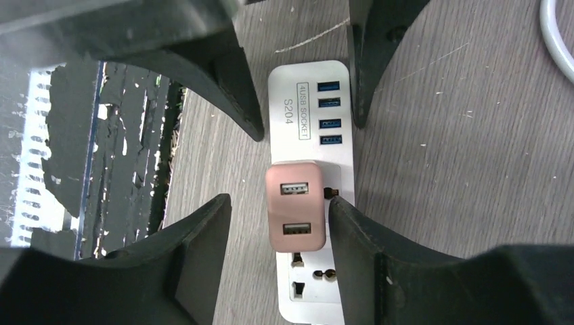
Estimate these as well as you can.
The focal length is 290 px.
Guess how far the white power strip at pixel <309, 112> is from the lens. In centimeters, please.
Roughly 17.2 cm from the viewpoint.
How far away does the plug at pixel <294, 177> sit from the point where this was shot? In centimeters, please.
Looks like 12.8 cm.
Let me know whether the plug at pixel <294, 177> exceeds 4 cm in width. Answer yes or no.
No.
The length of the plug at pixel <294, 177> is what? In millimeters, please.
Estimated 40 mm.
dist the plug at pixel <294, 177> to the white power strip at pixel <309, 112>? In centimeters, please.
Around 5.8 cm, point to point.
